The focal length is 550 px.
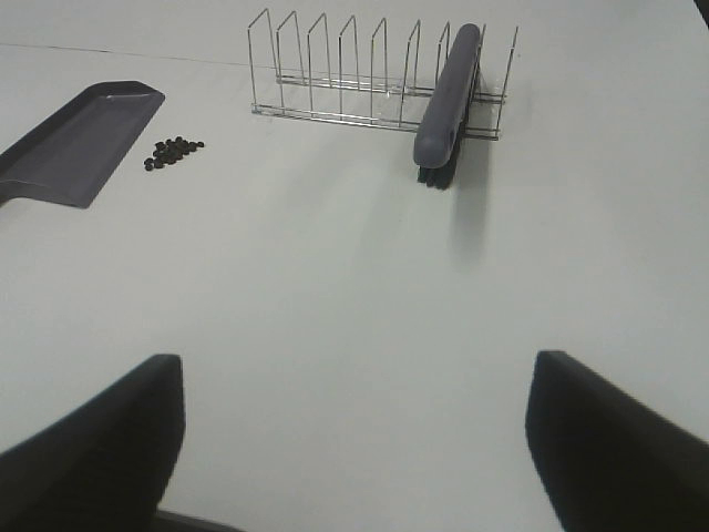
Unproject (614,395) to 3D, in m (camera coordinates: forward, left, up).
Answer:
(0.096, -0.044, -0.025)

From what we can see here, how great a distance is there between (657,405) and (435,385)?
0.156 metres

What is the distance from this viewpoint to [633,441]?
0.272 ft

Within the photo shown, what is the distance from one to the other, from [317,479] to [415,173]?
33.6 cm

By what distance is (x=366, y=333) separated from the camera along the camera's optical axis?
1.454ft

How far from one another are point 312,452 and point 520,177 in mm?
360

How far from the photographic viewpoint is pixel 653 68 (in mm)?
745

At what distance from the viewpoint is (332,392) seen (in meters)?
0.405

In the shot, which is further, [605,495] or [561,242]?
[561,242]

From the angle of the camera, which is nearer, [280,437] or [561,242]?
[280,437]

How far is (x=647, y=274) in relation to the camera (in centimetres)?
48.8

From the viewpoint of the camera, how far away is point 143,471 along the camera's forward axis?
0.099 metres

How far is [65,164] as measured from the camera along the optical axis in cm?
60.2

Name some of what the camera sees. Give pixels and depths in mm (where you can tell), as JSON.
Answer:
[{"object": "beans", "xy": [174, 152], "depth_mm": 615}, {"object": "wire rack", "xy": [355, 79]}, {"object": "brush", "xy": [448, 99], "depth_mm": 487}]

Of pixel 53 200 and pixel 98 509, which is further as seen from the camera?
pixel 53 200

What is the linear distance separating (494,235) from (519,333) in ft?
0.371

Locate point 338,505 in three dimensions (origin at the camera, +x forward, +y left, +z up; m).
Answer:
(0.350, 0.010, -0.162)

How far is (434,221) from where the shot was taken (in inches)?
21.14
